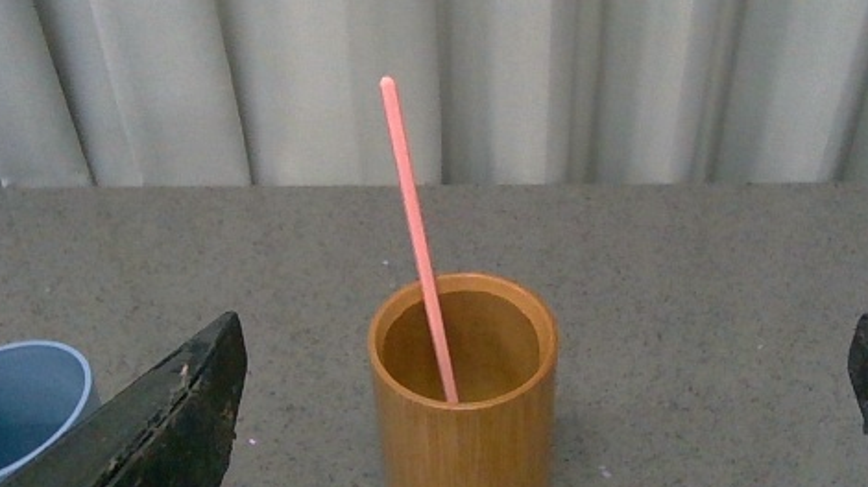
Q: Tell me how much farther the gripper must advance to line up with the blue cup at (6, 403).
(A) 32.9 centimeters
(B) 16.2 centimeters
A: B
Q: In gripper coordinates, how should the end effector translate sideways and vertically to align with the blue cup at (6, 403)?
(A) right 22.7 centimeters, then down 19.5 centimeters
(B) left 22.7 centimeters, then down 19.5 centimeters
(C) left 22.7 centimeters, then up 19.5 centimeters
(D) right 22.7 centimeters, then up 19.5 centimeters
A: B
